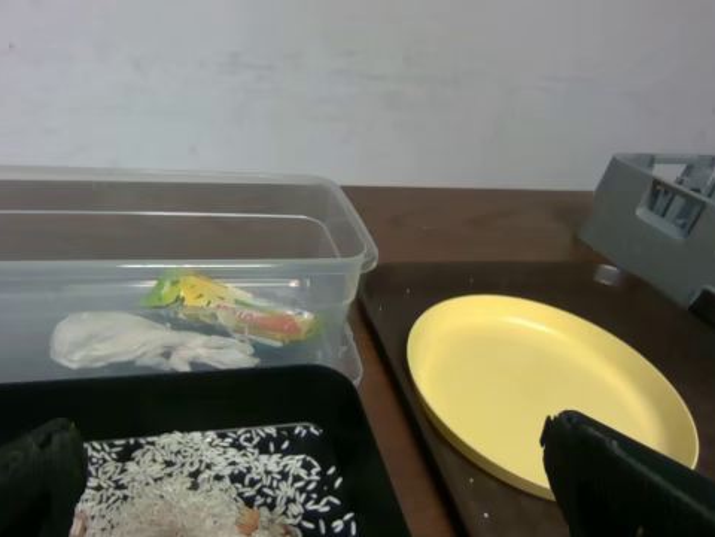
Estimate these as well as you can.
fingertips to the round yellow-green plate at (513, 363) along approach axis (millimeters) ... 223
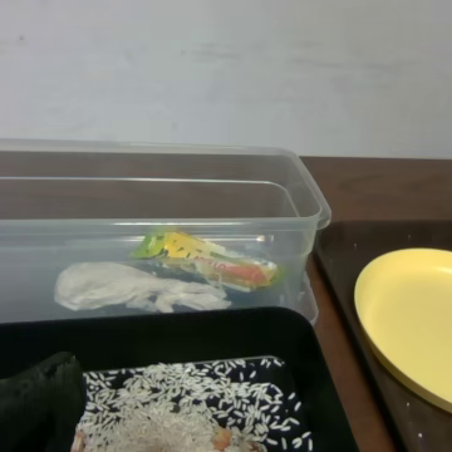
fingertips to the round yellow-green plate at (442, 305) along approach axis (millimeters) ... 222
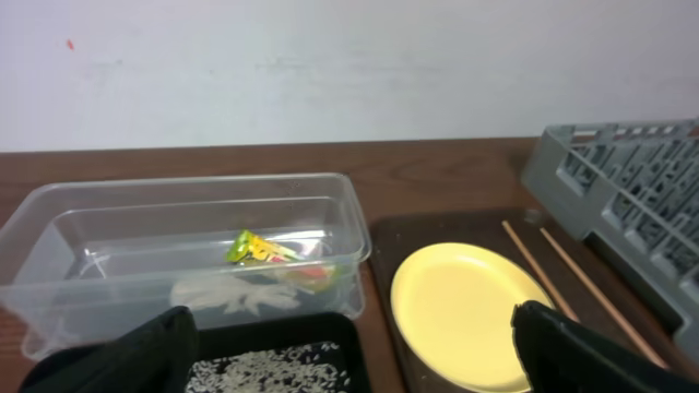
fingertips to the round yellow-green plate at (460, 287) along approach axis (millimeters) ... 264
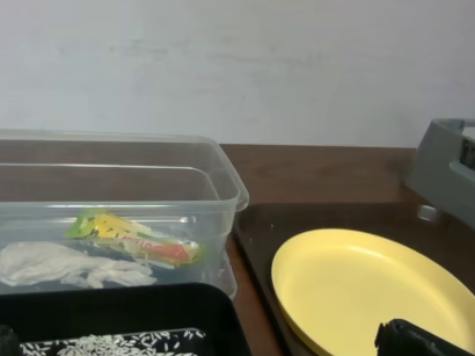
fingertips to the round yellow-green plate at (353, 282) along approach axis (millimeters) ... 222
